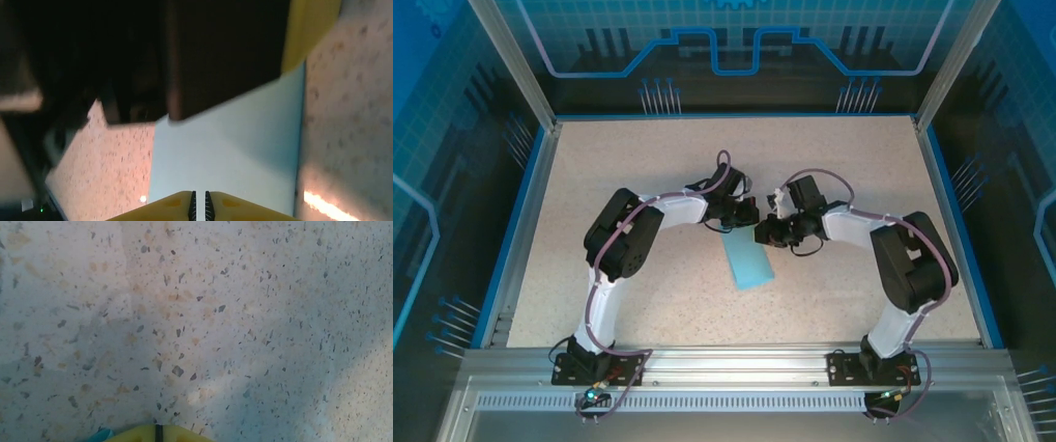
[INFO] fingertips to the paper located at (92, 440) (inches): 0.9
